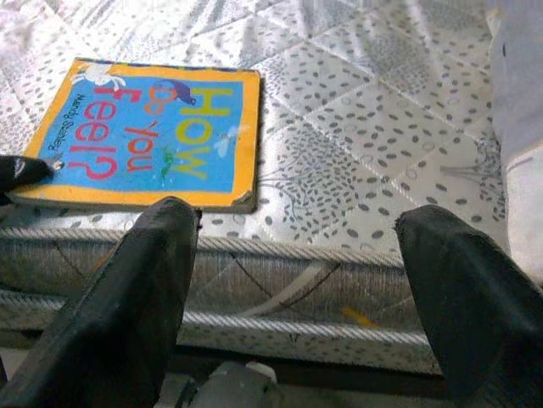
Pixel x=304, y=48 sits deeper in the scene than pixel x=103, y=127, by 8.0 cm.
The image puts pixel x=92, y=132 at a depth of 30.6 cm.
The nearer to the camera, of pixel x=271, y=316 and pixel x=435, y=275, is pixel x=435, y=275.
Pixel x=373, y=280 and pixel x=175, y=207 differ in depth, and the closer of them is pixel x=175, y=207.
